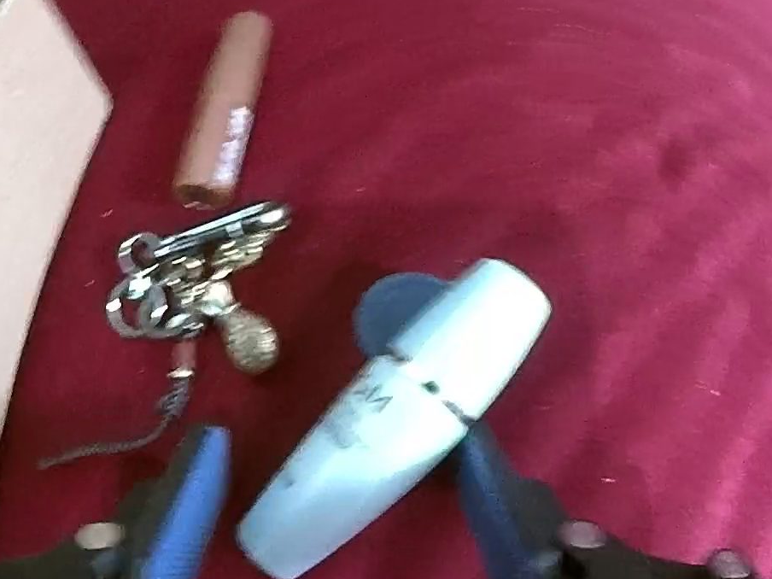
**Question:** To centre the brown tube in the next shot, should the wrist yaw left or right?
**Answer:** left

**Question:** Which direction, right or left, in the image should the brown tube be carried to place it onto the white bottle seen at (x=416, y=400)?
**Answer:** right

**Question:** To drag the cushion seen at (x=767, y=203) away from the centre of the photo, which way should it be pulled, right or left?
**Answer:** right

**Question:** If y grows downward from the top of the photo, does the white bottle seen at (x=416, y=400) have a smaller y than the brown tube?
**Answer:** no

